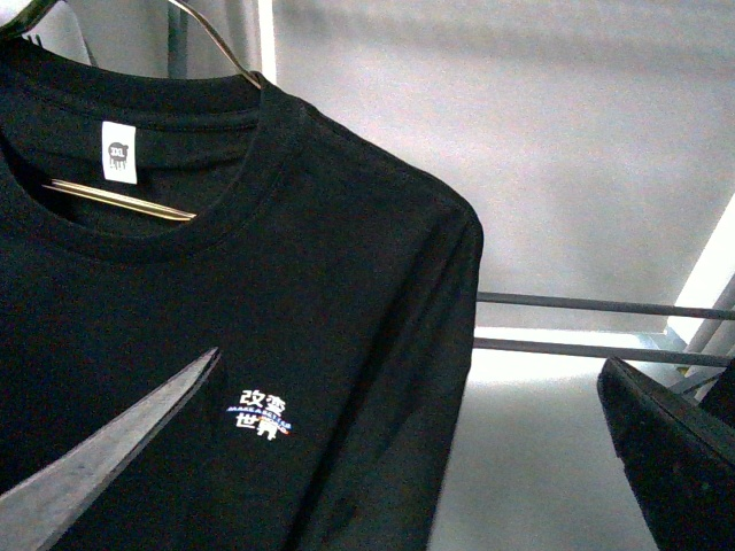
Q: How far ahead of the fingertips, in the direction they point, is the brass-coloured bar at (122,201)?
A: 16.3 centimetres
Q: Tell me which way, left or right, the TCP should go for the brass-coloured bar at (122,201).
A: left
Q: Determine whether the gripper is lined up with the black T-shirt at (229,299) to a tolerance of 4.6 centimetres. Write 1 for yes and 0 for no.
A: 0
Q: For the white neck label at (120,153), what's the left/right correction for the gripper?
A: left: 14.5 centimetres
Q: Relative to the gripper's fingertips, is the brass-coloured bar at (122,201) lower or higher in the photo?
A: higher
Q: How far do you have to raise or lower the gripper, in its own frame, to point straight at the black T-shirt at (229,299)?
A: down: 6.6 centimetres
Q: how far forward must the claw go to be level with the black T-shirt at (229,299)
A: 13.4 centimetres
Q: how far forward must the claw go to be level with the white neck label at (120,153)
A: 17.2 centimetres
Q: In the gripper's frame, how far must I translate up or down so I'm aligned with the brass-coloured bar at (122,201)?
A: down: 2.1 centimetres
